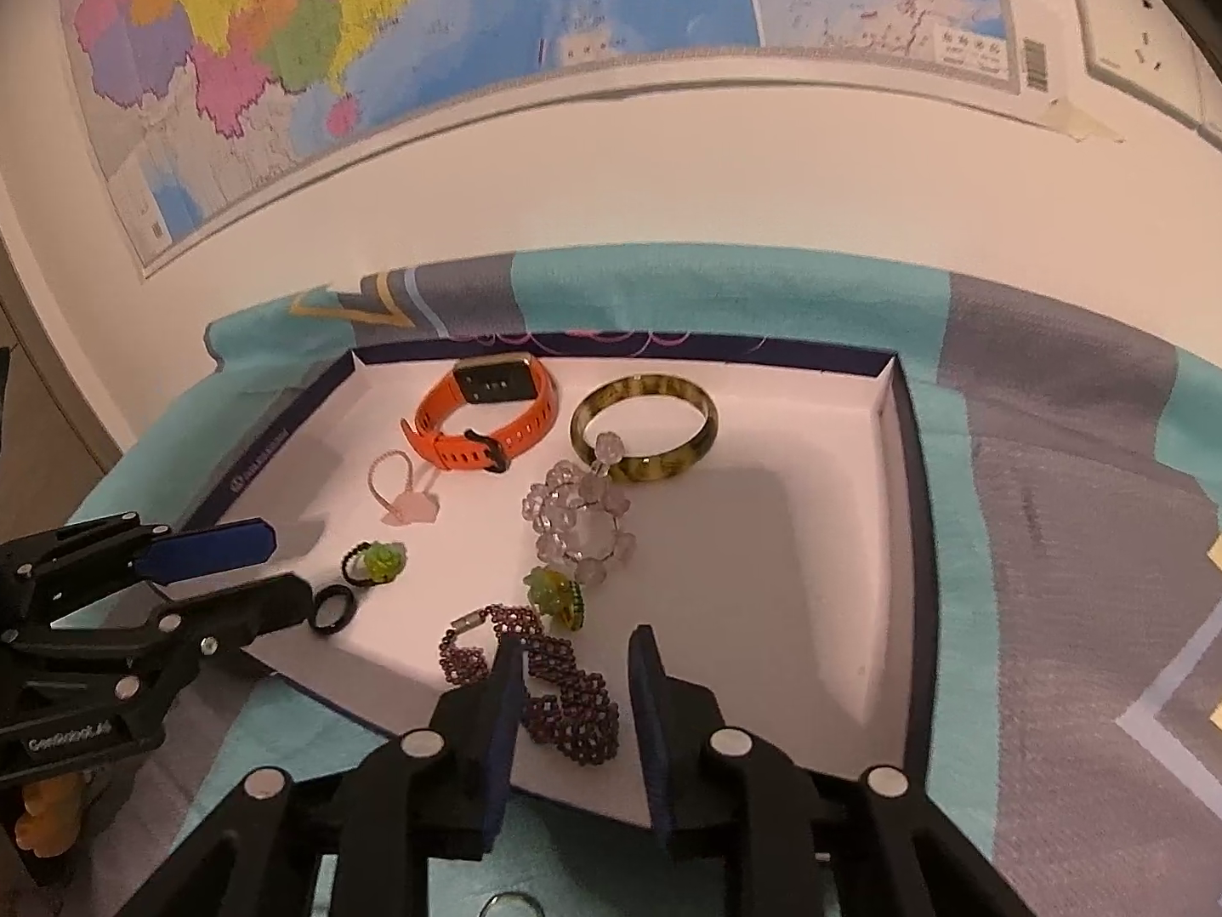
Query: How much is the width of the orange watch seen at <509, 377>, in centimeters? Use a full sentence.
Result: The real width of the orange watch seen at <509, 377> is roughly 6.7 centimeters.
